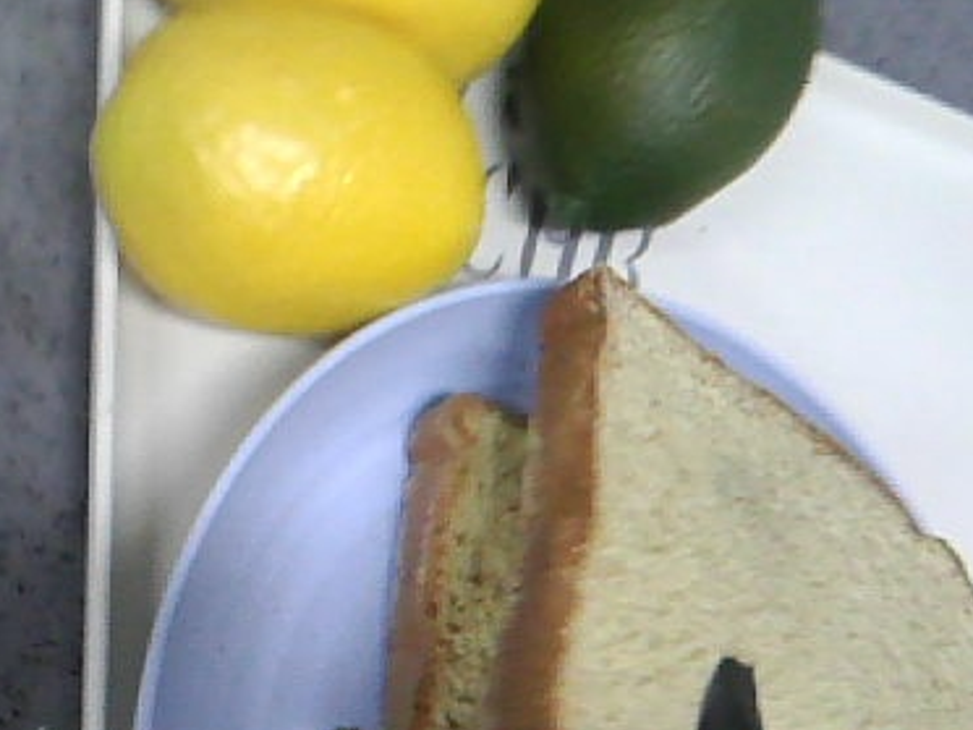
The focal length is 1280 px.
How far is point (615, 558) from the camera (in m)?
0.226
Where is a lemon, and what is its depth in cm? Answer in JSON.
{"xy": [289, 163], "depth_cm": 22.5}
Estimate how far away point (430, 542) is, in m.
0.254
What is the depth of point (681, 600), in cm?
23.4
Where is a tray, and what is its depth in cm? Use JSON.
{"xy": [927, 262], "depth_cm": 41.1}
